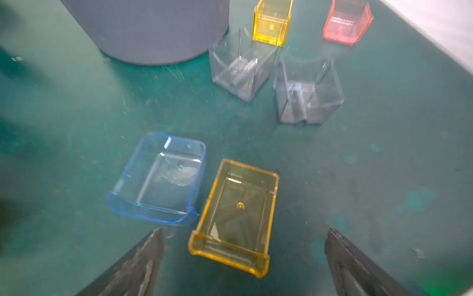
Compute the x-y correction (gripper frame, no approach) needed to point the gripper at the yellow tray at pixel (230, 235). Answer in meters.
Left: 0.010 meters and down: 0.029 meters.
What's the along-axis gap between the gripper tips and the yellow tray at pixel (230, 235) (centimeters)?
2.3 centimeters.
